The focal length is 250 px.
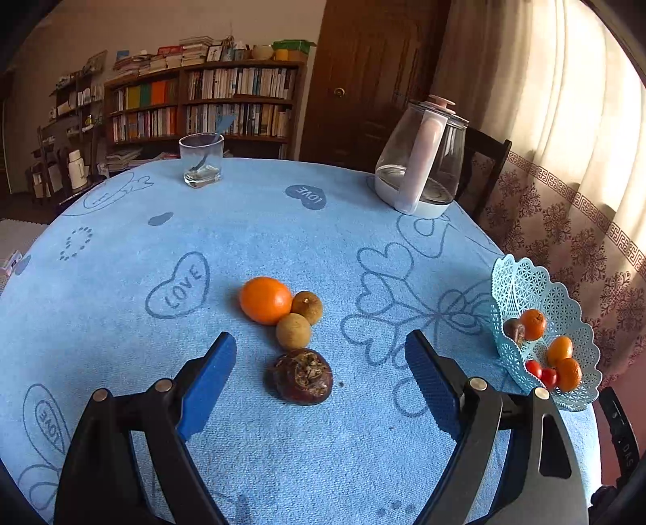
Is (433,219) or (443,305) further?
(433,219)

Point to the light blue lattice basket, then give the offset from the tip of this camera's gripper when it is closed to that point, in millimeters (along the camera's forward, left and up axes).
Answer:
[521, 283], offset (125, -272, 12)

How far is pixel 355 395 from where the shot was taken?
16.1cm

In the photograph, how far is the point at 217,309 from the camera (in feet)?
0.639

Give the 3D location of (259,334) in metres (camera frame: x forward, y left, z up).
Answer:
(0.187, 0.048, -0.054)

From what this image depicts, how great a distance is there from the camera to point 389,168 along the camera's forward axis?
43.0 centimetres

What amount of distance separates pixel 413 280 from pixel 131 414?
0.881 ft

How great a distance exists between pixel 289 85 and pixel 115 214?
144.5 cm

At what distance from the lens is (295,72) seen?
1185mm

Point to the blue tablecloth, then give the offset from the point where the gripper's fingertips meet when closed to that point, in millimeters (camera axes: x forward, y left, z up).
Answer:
(283, 242), offset (142, 41, 61)

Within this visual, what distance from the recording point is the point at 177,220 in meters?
0.271

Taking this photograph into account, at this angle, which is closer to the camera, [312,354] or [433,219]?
[312,354]

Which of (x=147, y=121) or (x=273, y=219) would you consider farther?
(x=147, y=121)

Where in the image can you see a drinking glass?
(201, 160)

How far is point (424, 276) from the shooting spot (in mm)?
273

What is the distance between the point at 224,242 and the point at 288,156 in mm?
1502

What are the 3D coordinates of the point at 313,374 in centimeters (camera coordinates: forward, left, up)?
(14.9, 0.5, -6.9)

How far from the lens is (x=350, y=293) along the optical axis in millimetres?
236

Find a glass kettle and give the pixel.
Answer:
(424, 162)

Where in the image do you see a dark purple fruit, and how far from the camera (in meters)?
(302, 376), 0.147 meters

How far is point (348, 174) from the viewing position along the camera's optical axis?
0.467 m

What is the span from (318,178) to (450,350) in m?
0.350
